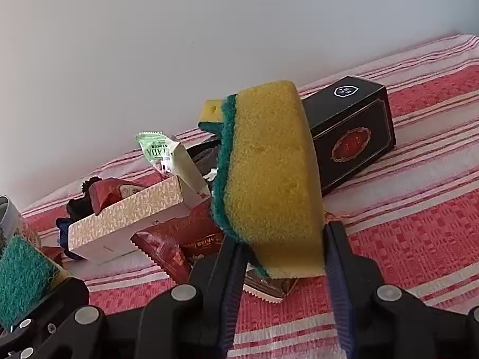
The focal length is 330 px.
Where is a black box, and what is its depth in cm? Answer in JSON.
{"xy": [348, 115], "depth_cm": 22.4}
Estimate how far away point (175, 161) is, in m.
0.253
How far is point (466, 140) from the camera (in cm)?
23.4
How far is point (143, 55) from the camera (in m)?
0.379
